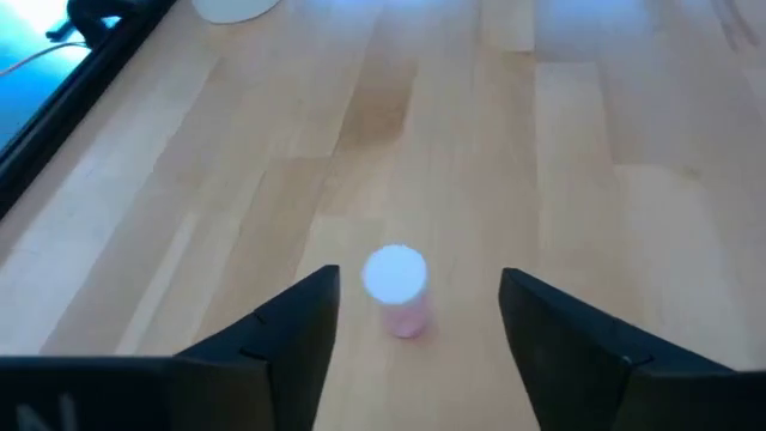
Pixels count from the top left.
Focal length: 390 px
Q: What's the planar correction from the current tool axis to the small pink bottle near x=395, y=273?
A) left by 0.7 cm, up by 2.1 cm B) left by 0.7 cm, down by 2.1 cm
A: B
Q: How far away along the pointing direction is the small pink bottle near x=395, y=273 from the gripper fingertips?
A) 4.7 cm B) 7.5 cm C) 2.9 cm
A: A
